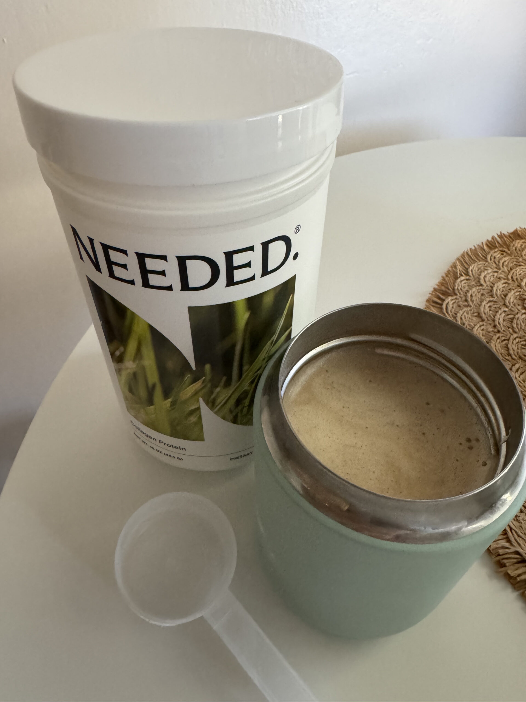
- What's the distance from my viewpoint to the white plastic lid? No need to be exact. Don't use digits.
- Twenty-two centimetres
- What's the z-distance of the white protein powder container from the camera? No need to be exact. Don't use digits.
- Twenty-two centimetres
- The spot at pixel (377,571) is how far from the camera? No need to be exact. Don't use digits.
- Twenty-three centimetres
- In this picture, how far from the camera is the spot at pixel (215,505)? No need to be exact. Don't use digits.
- Thirty-one centimetres
